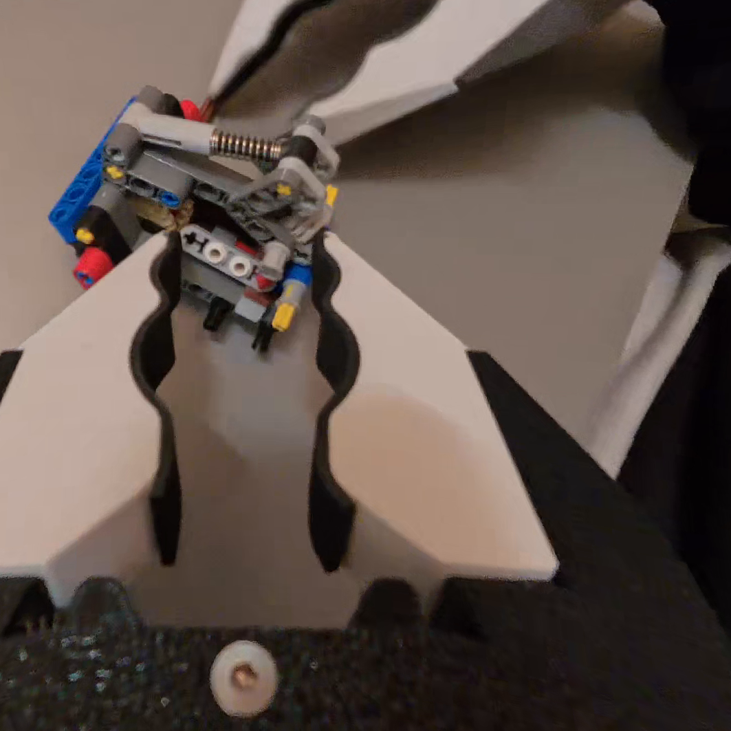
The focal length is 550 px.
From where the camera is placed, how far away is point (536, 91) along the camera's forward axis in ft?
0.830

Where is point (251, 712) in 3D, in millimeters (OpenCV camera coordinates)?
(-11, 31, 54)

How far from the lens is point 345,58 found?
21.0 cm

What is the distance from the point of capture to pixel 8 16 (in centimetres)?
15.1

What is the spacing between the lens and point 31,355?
8.4 centimetres

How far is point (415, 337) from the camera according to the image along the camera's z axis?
0.103m

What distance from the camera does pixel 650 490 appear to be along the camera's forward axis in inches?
10.98

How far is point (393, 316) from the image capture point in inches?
4.21

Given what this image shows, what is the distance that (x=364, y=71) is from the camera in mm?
158

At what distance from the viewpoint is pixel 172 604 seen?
158 mm
